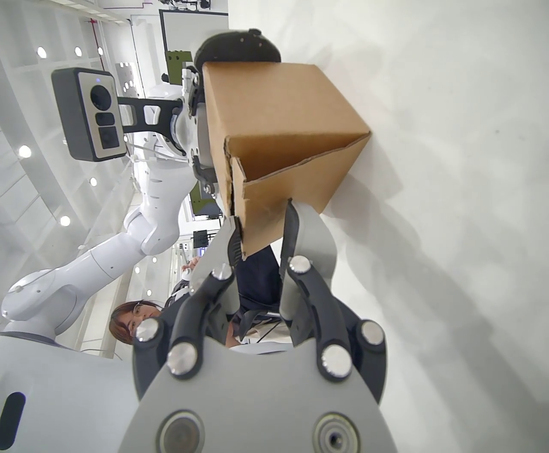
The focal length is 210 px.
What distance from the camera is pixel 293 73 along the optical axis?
0.13m

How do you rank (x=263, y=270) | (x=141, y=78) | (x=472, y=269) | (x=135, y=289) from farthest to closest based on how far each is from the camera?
1. (x=141, y=78)
2. (x=135, y=289)
3. (x=263, y=270)
4. (x=472, y=269)

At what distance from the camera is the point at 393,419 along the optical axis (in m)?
0.11

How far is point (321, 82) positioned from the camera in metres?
0.13

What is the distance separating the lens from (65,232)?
4399mm

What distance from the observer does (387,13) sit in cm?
8.1

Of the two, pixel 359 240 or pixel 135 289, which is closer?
pixel 359 240

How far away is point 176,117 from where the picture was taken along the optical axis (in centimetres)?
21.8

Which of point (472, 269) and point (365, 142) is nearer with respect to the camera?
point (472, 269)

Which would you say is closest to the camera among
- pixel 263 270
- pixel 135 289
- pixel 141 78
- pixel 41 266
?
pixel 263 270

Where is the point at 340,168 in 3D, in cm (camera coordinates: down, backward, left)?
(-2.8, -11.8, -4.3)

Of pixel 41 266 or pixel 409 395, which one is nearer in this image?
pixel 409 395

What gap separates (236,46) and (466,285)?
0.556ft

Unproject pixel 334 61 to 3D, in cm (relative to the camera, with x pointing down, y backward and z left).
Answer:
(-9.8, -12.4, -4.3)

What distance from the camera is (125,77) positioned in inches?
230.13

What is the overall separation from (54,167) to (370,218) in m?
6.28

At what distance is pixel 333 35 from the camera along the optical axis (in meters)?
0.12

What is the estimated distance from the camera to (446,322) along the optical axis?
0.08 meters

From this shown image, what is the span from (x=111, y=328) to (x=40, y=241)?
188.97 inches

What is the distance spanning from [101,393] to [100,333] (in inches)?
207.74

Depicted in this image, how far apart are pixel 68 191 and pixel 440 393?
648.5 centimetres

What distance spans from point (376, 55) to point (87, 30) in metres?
8.62

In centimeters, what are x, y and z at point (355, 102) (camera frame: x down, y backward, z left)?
(-6.5, -11.3, -5.1)
